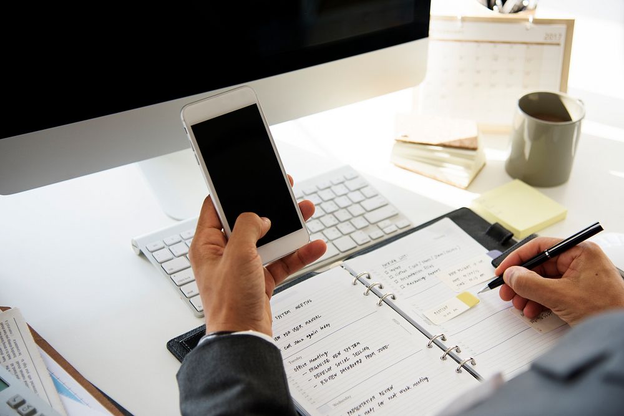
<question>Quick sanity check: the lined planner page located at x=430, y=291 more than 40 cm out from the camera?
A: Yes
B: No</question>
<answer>A</answer>
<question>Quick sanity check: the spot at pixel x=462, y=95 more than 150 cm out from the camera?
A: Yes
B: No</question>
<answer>B</answer>
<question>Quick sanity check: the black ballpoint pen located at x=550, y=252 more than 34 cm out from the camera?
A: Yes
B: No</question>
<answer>A</answer>
